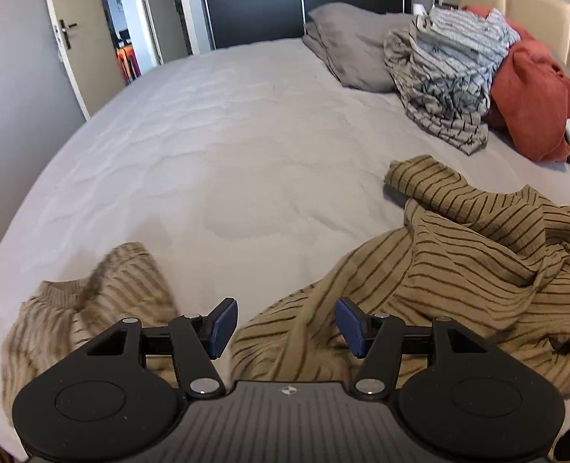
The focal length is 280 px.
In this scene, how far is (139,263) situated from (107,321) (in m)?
0.07

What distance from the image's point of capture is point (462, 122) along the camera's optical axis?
449mm

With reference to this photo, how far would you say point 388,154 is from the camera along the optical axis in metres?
0.43

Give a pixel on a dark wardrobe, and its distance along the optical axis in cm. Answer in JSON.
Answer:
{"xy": [287, 11], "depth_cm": 181.9}

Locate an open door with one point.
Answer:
[75,52]

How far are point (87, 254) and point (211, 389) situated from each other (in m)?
0.39

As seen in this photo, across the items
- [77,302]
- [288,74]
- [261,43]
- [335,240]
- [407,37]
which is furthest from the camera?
[261,43]

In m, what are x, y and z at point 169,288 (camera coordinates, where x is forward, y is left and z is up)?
(0.292, 0.129, -0.063)

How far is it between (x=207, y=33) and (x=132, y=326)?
2.53 m

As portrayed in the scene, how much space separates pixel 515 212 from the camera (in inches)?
8.48

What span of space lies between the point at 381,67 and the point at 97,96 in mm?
2054

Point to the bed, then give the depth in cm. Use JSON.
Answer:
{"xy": [230, 143], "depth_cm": 49.1}

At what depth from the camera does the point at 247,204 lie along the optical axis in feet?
1.22

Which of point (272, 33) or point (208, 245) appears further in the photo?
point (272, 33)

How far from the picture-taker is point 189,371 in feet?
0.21

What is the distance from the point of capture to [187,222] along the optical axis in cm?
36.0

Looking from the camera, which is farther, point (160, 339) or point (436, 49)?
point (436, 49)

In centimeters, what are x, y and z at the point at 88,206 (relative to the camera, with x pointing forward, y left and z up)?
(42.1, 35.7, 4.8)

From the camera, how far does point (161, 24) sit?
2553 mm

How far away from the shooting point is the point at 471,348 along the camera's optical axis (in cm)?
7.0
